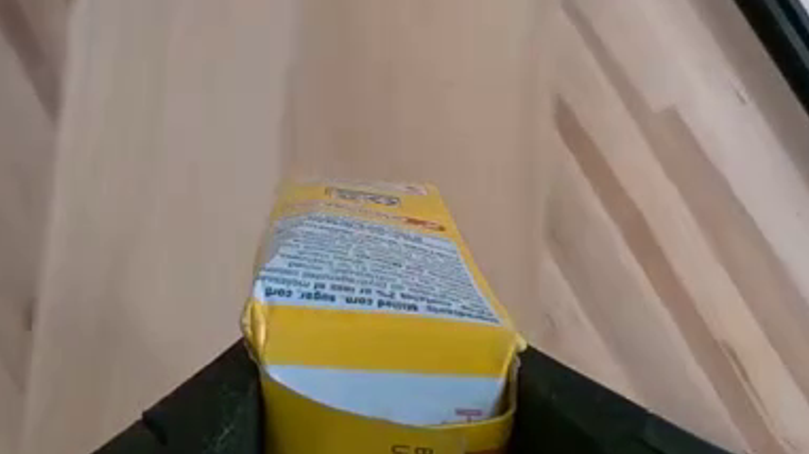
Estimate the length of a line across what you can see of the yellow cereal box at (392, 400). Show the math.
Physical size ≈ 3.1 cm
Endpoints: (266, 400), (512, 400)
Size in pixels = 512 − 266 = 246 px
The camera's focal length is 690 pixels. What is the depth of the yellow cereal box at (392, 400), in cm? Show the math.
Depth = focal length × physical size / size in pixels = 690 × 3.1 / 246 = 8.7 cm
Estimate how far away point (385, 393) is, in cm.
8.3
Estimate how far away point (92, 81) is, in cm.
27.8
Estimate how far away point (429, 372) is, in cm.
8.4
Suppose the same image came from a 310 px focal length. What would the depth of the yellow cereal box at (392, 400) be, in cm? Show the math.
Depth = focal length × physical size / size in pixels = 310 × 3.1 / 246 = 3.9 cm
